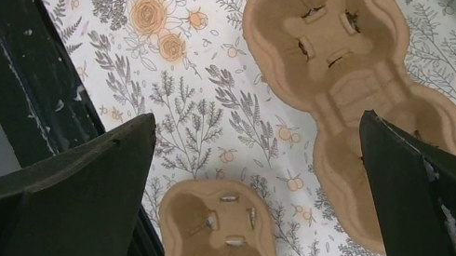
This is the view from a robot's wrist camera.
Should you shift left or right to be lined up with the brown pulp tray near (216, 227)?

I'm going with left.

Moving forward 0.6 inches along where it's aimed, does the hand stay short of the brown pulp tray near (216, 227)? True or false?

True

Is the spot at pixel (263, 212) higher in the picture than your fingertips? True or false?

False.

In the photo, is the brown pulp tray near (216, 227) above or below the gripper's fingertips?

The brown pulp tray near (216, 227) appears below the gripper's fingertips in the photo.

